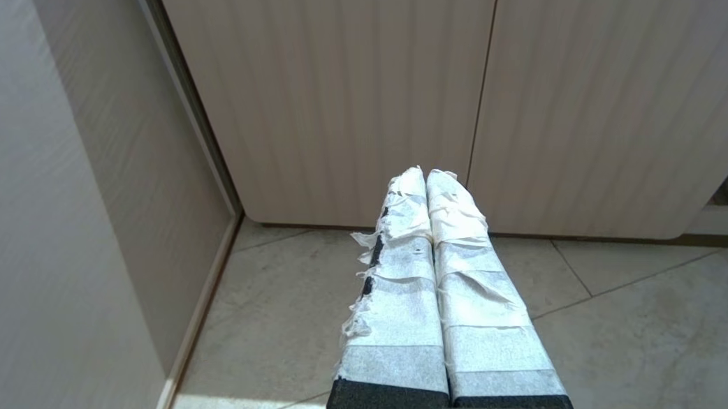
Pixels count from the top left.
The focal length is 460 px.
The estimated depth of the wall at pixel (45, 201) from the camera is 49.6 cm.
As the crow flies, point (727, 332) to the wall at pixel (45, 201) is 104.0 cm.
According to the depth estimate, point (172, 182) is 74.5 cm from the camera.
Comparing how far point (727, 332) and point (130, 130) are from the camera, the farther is point (727, 332).
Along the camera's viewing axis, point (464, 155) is 74.4 cm out.
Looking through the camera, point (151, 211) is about 68.8 cm away.
